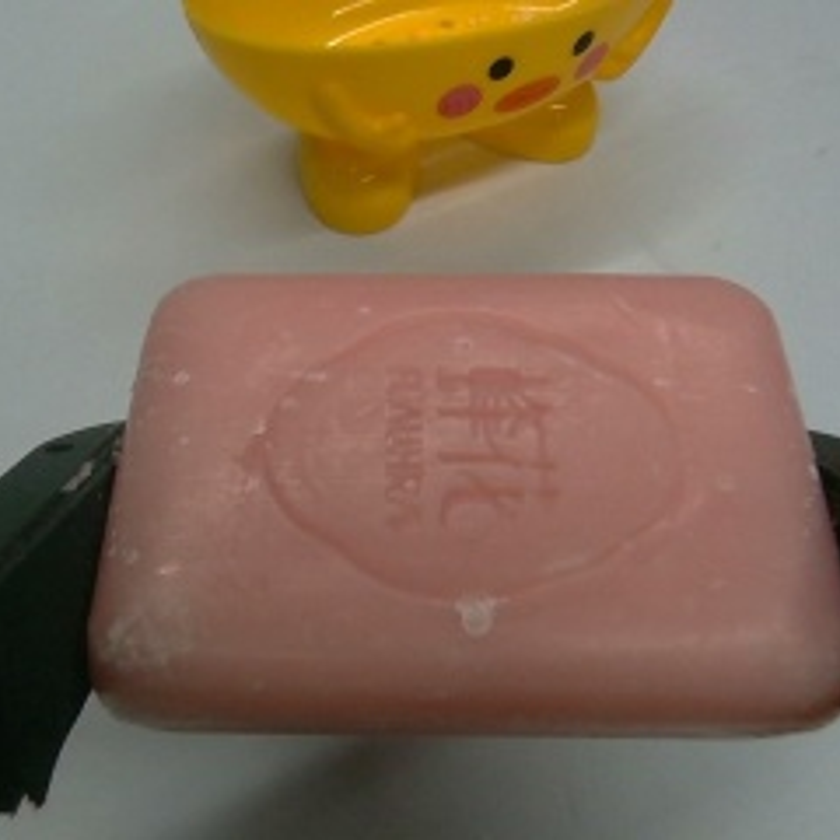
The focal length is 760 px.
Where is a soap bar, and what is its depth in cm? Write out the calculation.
Pixel: (470, 502)
Edges: (113, 505), (824, 505)
Span in pixels = 824 - 113 = 711 px
Physical span ≈ 7.3 cm
Distance from the camera = focal length × physical span / span in pixels = 760 × 7.3 / 711 = 7.8 cm
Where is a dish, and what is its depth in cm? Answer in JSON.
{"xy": [425, 89], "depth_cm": 15.7}
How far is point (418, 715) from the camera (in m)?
0.070
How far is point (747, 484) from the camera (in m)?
0.077
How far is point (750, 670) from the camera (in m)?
0.069
